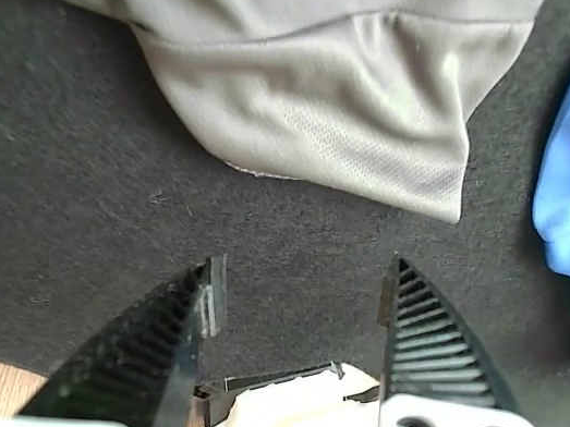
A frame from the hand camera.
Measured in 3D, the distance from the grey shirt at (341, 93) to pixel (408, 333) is seven centimetres.
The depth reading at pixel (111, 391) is nine centimetres.
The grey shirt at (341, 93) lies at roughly fourteen centimetres from the camera.
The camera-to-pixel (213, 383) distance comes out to twenty-eight centimetres.
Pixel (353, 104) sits fifteen centimetres from the camera.
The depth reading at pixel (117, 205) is nineteen centimetres.
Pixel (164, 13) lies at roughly twelve centimetres from the camera.
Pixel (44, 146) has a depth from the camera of seventeen centimetres.
